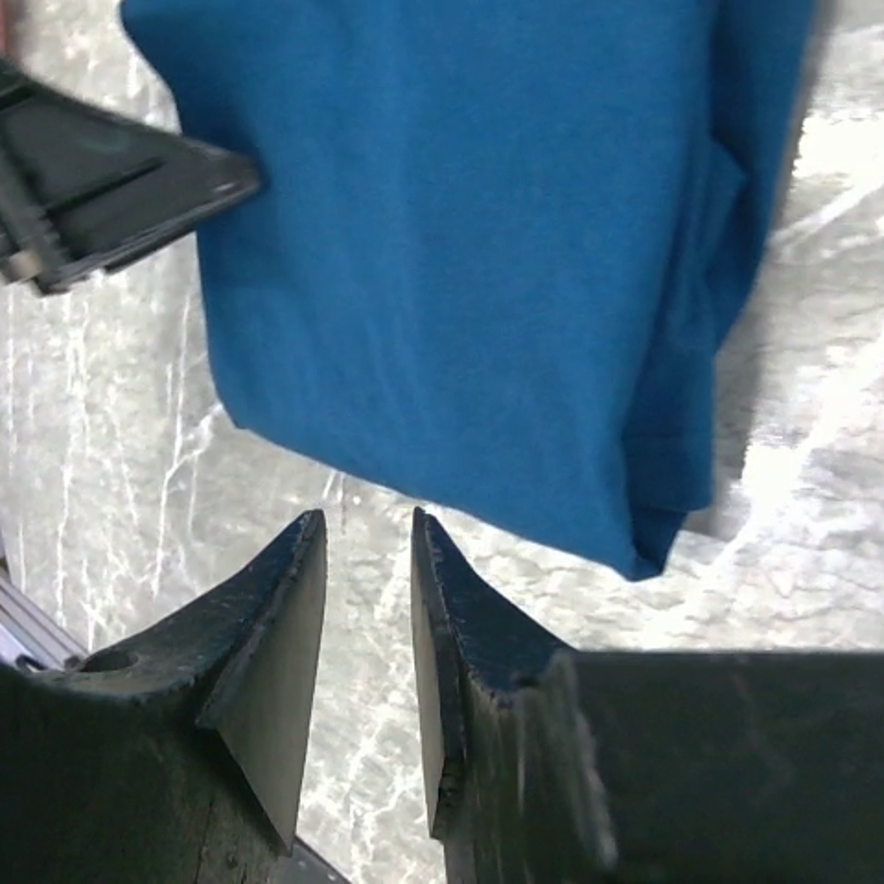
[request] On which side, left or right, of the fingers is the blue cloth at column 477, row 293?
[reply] right
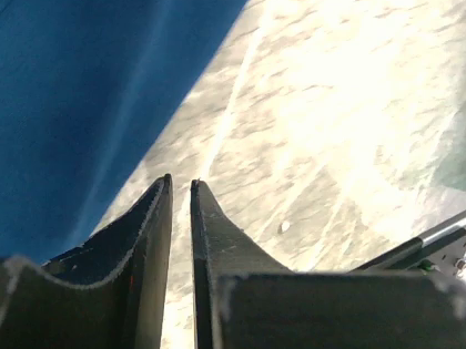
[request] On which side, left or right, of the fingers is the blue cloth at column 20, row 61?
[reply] left
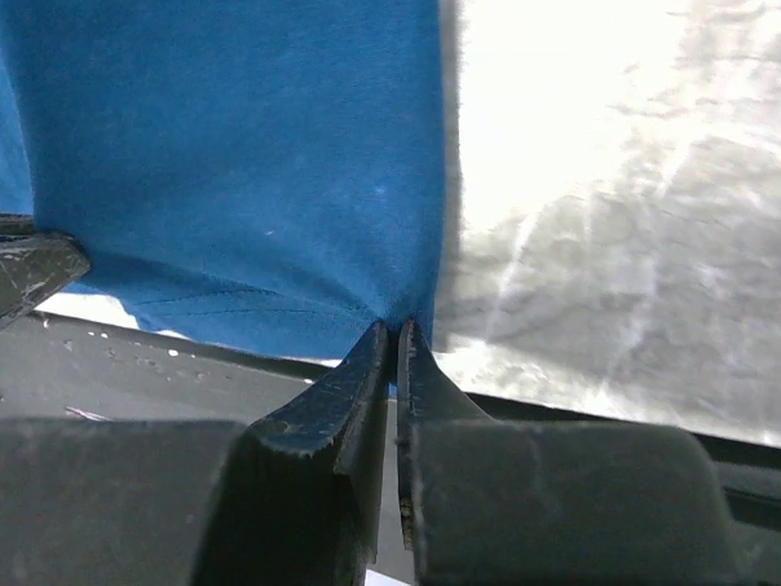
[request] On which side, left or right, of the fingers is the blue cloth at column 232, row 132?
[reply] left
